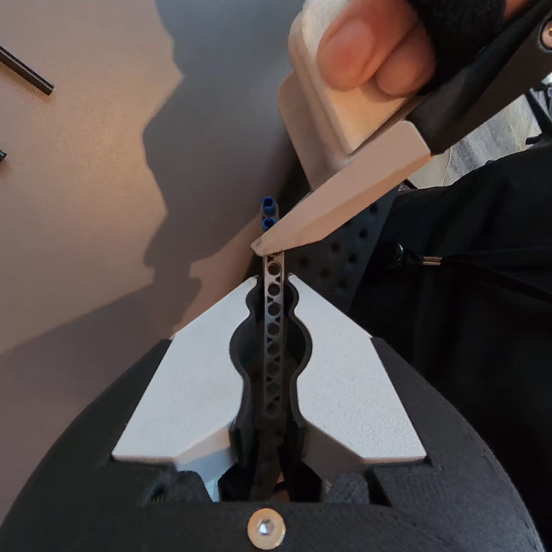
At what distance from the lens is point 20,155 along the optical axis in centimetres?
14.6

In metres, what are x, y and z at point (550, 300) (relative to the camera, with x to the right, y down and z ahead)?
(0.211, 0.021, 0.246)

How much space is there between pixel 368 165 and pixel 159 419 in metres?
0.10

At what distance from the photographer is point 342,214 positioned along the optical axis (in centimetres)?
11.5

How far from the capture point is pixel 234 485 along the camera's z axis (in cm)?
22.0

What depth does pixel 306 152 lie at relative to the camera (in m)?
0.15

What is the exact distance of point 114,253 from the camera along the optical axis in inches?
6.82

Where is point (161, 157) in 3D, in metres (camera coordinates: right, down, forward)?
(-0.062, -0.063, 0.180)

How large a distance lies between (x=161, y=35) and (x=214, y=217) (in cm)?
9.1

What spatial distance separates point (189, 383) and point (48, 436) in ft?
0.49

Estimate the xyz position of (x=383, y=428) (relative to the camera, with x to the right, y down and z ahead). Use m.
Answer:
(0.023, 0.034, 0.067)

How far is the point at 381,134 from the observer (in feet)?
0.34

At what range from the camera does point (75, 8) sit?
0.493 feet

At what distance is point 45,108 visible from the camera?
0.15 m

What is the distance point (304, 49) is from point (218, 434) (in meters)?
0.11

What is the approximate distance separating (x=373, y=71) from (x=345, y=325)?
7.7 cm

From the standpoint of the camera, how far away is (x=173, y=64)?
0.18 m
